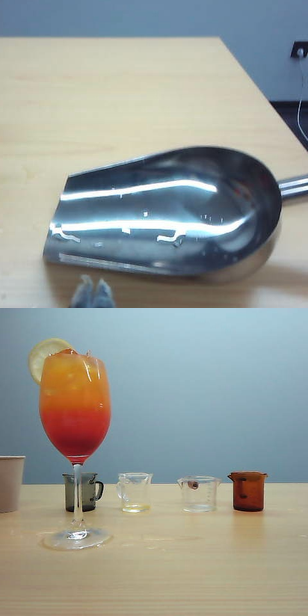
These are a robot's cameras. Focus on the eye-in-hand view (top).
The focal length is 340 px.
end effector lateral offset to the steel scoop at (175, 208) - right 4.3 cm
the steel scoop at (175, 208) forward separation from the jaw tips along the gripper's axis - 14.2 cm
